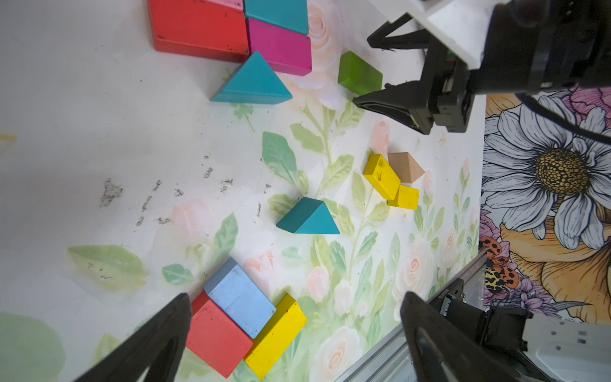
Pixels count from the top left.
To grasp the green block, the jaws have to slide right.
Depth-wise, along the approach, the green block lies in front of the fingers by 8 inches.
